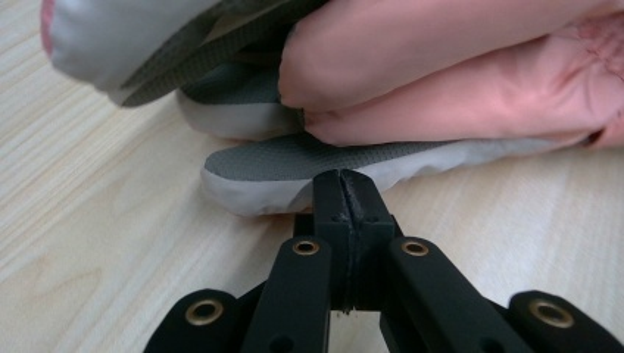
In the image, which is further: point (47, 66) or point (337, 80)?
point (47, 66)

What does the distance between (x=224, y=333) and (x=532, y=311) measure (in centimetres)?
5.4

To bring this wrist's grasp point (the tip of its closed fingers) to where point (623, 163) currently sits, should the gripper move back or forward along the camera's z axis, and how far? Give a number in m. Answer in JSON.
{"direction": "forward", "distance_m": 0.018}

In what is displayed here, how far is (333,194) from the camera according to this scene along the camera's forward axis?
0.084 meters

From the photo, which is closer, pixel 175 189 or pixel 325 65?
pixel 325 65

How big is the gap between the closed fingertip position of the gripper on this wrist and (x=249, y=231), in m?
0.037

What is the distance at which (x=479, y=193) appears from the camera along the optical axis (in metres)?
0.128

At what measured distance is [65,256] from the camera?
12.0 cm

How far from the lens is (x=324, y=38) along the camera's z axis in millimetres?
81

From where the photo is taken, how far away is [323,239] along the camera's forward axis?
0.074 meters

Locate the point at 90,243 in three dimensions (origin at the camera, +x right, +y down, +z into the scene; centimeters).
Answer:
(-8.5, 2.6, 12.2)

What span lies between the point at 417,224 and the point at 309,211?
0.150 feet

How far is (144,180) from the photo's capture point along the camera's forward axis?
133mm

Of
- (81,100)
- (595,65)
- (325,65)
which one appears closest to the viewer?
(325,65)

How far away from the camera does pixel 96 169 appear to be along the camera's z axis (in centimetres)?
13.6

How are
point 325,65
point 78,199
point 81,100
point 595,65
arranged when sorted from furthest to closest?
point 81,100 > point 78,199 > point 595,65 > point 325,65

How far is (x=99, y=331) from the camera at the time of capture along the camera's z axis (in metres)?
0.109

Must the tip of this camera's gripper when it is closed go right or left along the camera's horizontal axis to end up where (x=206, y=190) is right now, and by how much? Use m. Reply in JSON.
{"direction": "left", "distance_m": 0.047}

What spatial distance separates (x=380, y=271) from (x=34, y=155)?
0.157m

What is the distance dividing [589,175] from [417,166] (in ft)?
0.251

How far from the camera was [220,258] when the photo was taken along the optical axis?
119 millimetres

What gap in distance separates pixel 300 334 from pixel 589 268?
0.397 feet

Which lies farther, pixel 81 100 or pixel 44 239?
pixel 81 100

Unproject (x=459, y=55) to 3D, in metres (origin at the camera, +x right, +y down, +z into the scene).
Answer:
(0.040, -0.033, 0.085)

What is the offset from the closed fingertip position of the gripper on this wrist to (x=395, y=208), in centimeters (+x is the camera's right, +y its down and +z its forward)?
(2.3, 0.5, 1.2)

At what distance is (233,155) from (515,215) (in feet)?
0.362

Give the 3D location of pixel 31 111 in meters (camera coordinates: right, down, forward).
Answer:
(-0.134, -0.032, 0.152)
